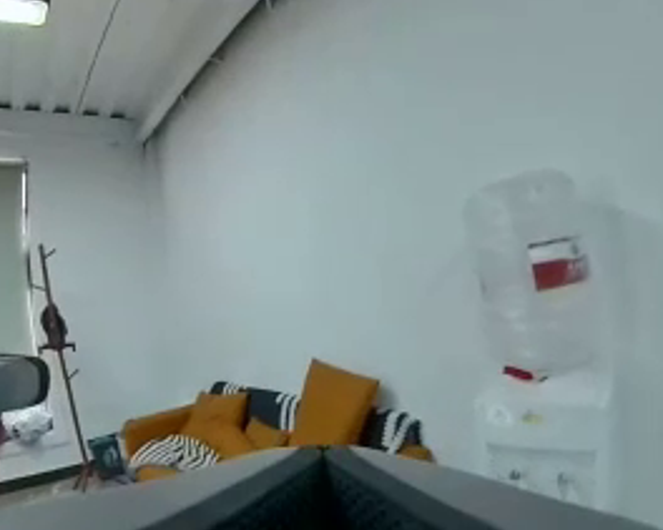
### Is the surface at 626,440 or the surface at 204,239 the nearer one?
surface at 626,440

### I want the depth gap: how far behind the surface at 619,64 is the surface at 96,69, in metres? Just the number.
1.45

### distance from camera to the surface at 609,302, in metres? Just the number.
0.84

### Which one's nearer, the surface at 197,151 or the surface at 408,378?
surface at 408,378

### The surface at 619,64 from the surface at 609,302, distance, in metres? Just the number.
0.62

